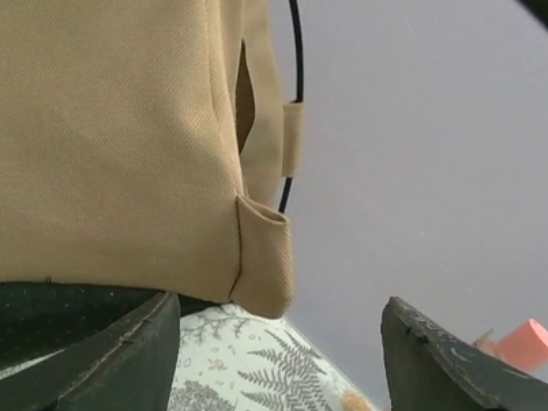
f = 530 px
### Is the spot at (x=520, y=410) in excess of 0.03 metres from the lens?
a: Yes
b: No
a: Yes

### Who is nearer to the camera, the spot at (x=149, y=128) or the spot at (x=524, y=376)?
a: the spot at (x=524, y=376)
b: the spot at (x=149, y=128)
a: the spot at (x=524, y=376)

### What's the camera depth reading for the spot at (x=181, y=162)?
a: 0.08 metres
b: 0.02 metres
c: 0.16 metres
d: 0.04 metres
c: 0.16 metres

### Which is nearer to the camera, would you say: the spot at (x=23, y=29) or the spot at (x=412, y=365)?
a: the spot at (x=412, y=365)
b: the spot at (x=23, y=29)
a: the spot at (x=412, y=365)

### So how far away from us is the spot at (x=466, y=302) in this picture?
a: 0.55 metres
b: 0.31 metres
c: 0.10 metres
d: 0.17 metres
a: 0.55 metres

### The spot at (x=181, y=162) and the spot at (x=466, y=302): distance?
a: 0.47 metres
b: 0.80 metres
a: 0.47 metres

